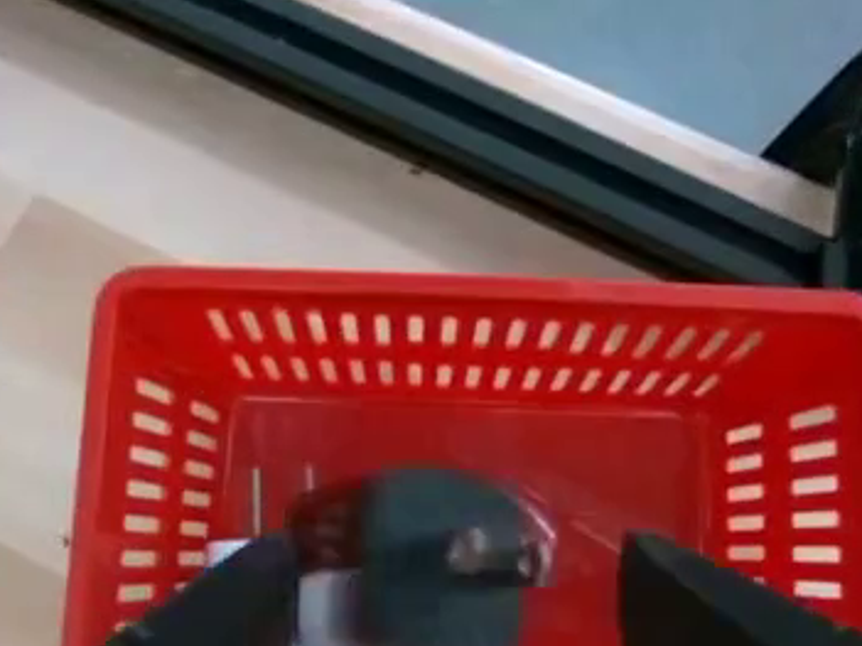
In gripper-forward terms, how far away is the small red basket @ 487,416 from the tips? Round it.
Measured along the approach axis, the fingertips are short of the small red basket @ 487,416 by 9 centimetres.

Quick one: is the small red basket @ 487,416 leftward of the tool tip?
No

